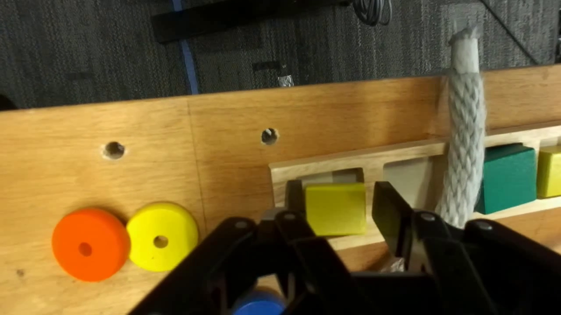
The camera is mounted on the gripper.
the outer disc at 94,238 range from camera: 155 mm
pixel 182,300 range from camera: 83 mm
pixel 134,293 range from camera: 181 mm
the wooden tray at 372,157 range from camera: 176 mm
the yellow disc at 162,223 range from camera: 166 mm
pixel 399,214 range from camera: 134 mm
